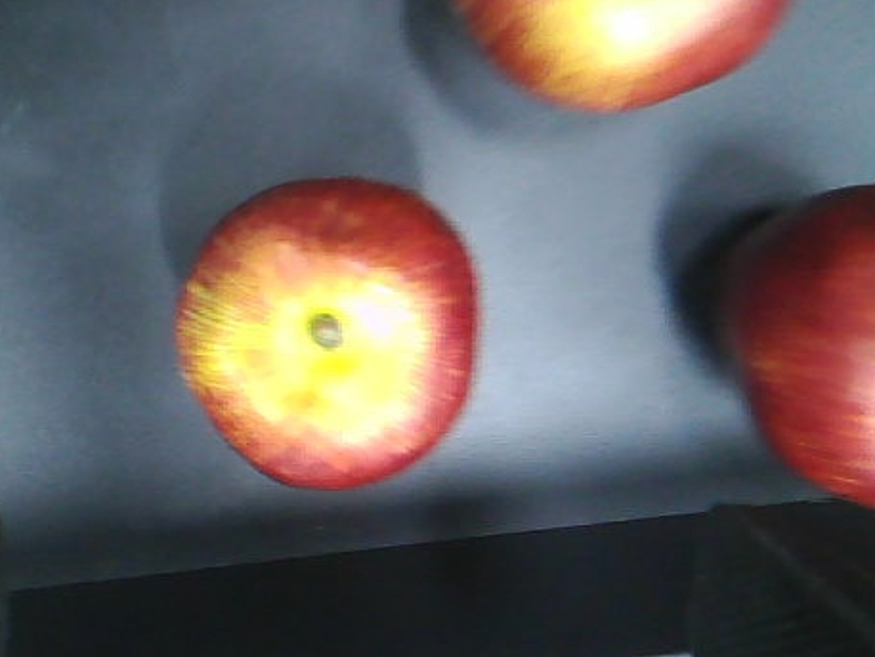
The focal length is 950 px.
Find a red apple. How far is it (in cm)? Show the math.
Pixel: (843, 306)
Edges: (843, 190), (843, 495)
Size in the image = 495 - 190 = 305 px
Physical size ~ 7.1 cm
Depth = focal length * physical size / size in the image = 950 * 7.1 / 305 = 22.1 cm
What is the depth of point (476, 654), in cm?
23.1
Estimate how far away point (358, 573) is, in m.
0.276
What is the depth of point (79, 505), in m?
0.289
